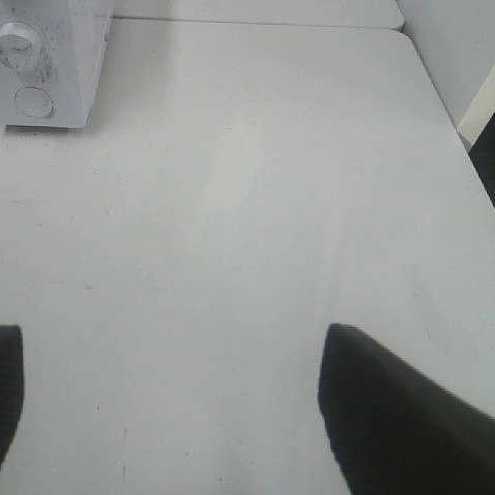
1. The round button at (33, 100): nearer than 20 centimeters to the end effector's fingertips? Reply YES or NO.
NO
